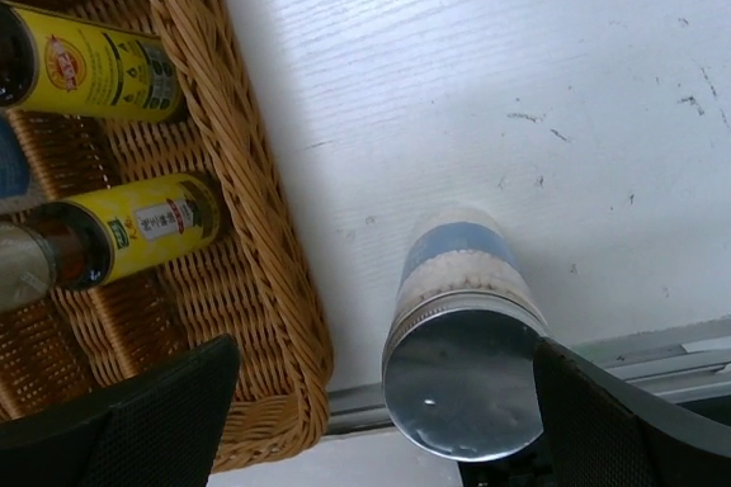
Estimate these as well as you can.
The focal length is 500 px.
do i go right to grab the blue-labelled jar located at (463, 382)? yes
